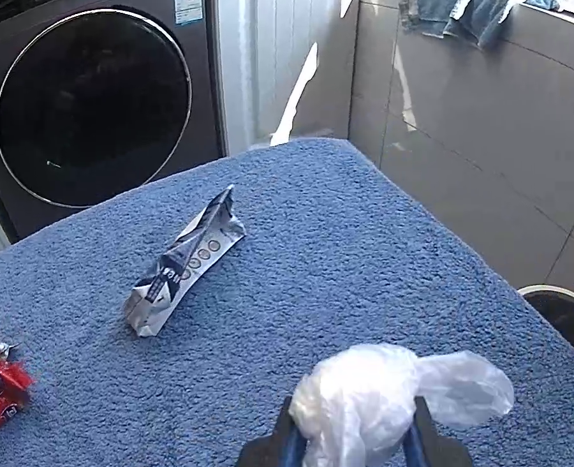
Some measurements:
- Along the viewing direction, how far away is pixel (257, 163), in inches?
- About 18.0 inches from the camera.
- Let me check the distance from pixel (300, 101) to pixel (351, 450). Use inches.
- Somewhere around 43.5 inches.
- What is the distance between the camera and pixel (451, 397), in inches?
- The camera is 4.5 inches from pixel (451, 397).
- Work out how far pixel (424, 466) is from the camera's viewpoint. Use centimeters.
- It's 7.3 centimeters away.
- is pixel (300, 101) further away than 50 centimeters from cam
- yes
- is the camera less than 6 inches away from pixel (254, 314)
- no
